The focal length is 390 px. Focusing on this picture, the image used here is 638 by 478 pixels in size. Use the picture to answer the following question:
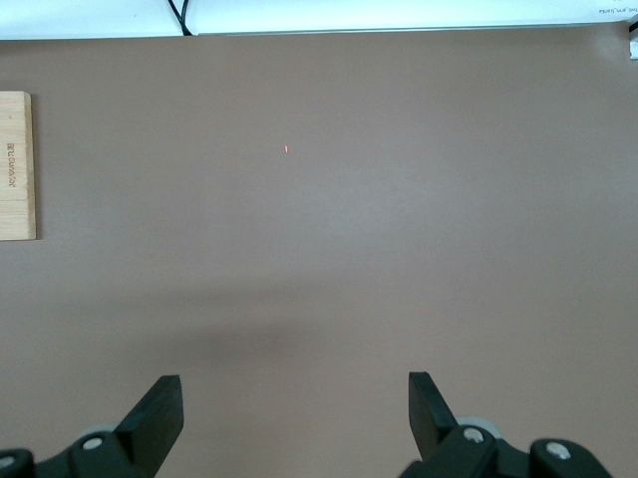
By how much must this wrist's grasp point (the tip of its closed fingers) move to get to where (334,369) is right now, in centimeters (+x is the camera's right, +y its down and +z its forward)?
(3.2, 15.5, 47.6)

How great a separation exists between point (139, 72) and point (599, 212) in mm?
806

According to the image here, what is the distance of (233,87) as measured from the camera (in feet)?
2.077

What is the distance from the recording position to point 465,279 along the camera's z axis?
0.644 m

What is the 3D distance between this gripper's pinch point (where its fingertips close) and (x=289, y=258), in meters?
0.476

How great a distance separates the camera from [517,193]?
64.6 centimetres

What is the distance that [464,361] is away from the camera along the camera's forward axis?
64.5 centimetres

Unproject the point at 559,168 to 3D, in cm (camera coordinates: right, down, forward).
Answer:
(40.3, -12.2, 64.7)

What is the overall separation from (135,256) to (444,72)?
1.958 ft

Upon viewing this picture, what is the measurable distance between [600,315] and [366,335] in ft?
1.318

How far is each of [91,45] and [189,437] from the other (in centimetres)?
66.7

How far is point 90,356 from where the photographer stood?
62.9 centimetres

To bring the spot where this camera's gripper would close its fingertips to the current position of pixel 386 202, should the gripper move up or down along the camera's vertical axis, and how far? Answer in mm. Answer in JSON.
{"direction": "up", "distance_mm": 123}

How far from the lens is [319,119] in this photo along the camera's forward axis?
637mm

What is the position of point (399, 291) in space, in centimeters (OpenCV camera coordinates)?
(12.9, 8.4, 64.2)

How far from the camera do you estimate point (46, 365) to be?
0.627m

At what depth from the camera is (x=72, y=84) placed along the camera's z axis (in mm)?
626

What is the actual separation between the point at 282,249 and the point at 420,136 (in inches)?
11.63

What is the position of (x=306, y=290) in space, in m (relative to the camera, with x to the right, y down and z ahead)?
(-0.025, 0.082, 0.638)

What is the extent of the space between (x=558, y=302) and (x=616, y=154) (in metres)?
0.270

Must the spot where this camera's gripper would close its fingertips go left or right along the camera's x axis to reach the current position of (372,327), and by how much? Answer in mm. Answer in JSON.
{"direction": "right", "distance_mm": 95}

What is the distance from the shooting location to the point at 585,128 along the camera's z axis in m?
0.648
